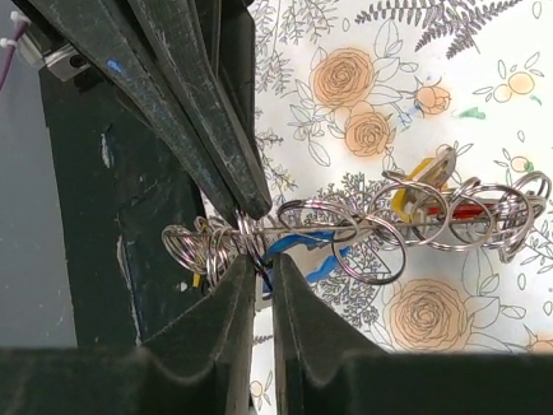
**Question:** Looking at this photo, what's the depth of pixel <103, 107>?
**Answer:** About 15.5 in

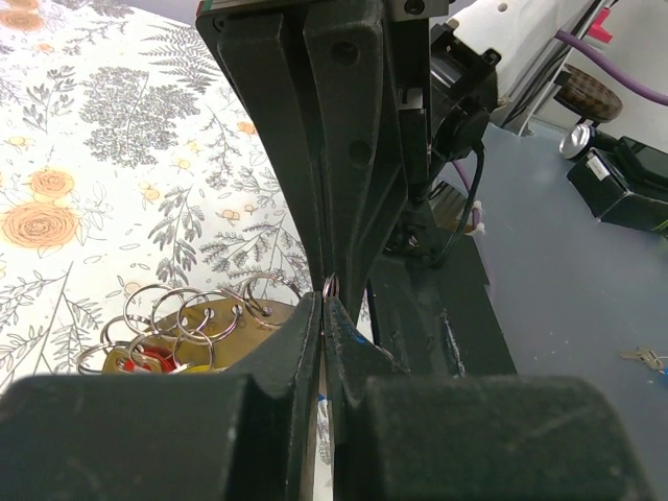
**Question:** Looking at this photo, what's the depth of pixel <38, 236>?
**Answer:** About 10.3 in

